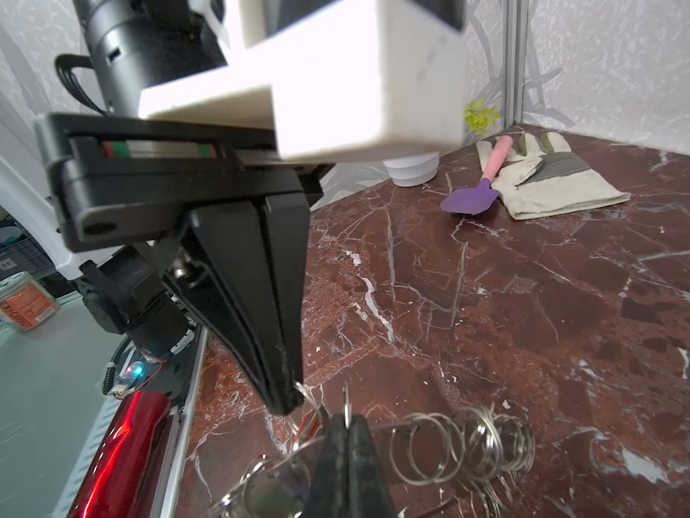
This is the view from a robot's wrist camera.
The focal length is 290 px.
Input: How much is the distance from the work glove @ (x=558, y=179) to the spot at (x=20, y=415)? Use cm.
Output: ~82.8 centimetres
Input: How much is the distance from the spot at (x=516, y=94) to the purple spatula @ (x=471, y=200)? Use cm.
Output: ~40.0 centimetres
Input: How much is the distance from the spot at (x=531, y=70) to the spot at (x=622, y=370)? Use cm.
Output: ~64.0 centimetres
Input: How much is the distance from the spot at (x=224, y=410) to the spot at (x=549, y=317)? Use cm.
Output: ~34.1 centimetres
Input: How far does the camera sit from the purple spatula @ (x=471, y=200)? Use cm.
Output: That's 45.0 centimetres.
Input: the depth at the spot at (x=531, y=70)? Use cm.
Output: I'd say 63.2 centimetres.
